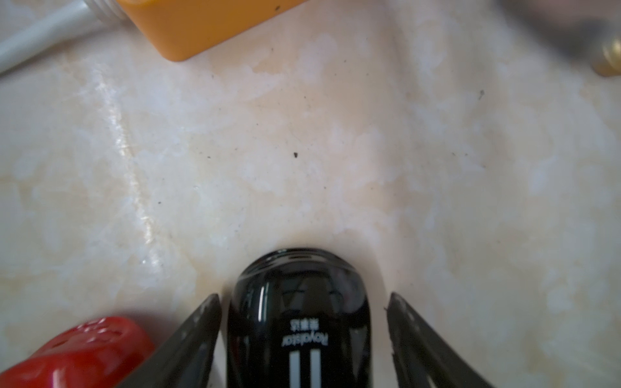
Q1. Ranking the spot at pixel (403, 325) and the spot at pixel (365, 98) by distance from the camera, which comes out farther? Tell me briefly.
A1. The spot at pixel (365, 98) is deeper.

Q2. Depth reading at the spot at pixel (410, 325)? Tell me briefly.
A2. Its depth is about 8.1 cm.

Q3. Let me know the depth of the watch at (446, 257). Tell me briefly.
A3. No watch in view, so I can't say.

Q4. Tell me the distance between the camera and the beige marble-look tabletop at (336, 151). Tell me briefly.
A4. Depth: 10.7 cm.

